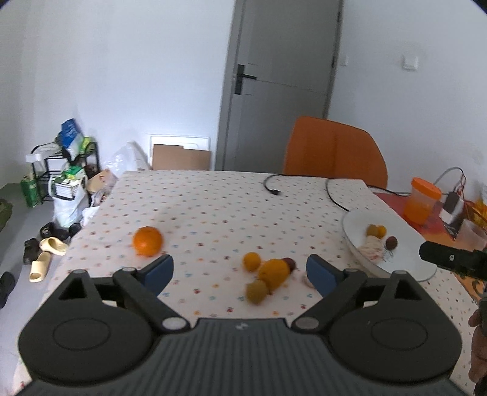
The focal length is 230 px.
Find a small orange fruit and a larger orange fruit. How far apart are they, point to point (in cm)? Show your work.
Small orange fruit: pixel (251, 261), depth ≈ 28.9 cm
Larger orange fruit: pixel (274, 273), depth ≈ 25.7 cm
Offset in the image plane ≈ 2.7 cm
Depth offset = 28.9 - 25.7 = 3.2 cm
Straight-line distance = √(offset in the image plane² + depth offset²) = √(2.7² + 3.2²) = 4.2 cm
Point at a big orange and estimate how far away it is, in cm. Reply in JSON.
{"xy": [148, 241], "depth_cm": 27.8}
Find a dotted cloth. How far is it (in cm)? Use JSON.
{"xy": [213, 207], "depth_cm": 42.3}
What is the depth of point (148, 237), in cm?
28.0
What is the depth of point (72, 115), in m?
1.364
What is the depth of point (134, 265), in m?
0.271
